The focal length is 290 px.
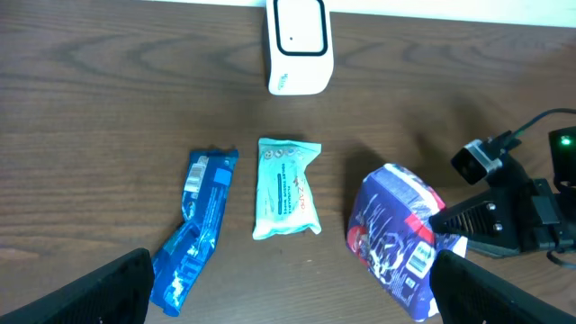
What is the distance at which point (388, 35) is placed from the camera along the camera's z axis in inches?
20.85

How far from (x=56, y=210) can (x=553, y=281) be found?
689mm

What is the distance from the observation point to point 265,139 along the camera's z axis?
399 millimetres

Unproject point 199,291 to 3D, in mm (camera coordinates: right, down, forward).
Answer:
(-103, 145, 329)

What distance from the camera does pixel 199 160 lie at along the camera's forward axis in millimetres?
347

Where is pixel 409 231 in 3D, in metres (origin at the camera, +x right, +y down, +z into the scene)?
(0.120, 0.070, 0.296)

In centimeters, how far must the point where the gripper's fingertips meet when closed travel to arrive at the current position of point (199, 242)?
24.9

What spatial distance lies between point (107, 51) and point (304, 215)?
0.344 m

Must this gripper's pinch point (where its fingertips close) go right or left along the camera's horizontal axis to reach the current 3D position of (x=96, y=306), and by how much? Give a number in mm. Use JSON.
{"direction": "left", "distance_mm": 46}

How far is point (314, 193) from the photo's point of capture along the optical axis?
39.8 centimetres

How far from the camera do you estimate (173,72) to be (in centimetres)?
40.6

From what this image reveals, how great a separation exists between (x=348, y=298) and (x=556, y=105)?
0.584 metres

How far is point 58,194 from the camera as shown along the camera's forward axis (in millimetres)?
326

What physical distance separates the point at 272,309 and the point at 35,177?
308 mm

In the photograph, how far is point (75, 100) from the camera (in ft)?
1.192

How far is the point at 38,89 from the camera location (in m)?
0.357

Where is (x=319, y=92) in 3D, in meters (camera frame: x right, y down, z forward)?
(0.045, -0.109, 0.454)

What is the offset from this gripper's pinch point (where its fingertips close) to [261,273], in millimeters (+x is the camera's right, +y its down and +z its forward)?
(-34, 99, 255)

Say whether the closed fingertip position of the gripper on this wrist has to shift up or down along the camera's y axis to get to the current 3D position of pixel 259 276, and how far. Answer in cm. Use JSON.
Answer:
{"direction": "down", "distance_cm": 10.3}

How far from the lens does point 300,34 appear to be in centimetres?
38.7

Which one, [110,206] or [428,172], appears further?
[428,172]

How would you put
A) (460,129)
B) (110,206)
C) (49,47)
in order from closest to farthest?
(110,206) < (49,47) < (460,129)

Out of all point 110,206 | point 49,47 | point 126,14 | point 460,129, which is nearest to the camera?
point 110,206

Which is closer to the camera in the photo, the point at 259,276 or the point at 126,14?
the point at 259,276

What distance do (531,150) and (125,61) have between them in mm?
684

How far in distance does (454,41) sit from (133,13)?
56.9 centimetres
